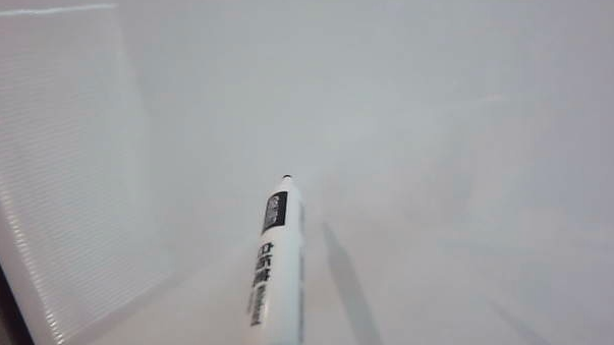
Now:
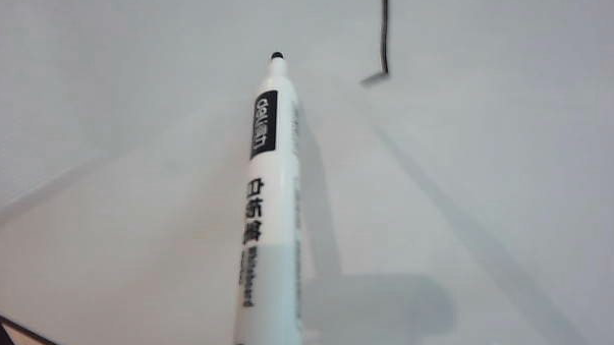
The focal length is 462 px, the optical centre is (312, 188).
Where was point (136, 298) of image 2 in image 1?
out of view
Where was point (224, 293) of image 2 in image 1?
out of view
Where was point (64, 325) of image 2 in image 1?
out of view
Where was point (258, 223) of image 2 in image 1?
moved
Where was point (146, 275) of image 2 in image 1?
out of view
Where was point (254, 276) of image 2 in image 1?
moved
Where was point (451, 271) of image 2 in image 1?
out of view
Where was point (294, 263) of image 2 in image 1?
moved
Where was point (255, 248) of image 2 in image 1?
moved
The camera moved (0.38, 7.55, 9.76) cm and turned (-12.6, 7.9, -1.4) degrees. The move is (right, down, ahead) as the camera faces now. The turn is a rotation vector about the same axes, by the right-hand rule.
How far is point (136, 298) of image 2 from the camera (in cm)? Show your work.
In image 1: out of view, so can't triangulate
Depth ~ 39.9 cm
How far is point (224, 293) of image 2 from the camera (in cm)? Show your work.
In image 1: out of view, so can't triangulate
Depth ~ 32.8 cm
